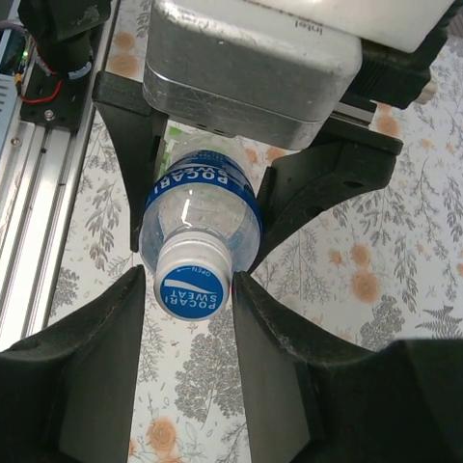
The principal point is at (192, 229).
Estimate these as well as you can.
Q1. Measured from the gripper fingertips, where does the blue logo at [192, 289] sit? Use mm and the camera axes x right, y down, z forward, and give x, y, z.
A1. [2, 3, -6]

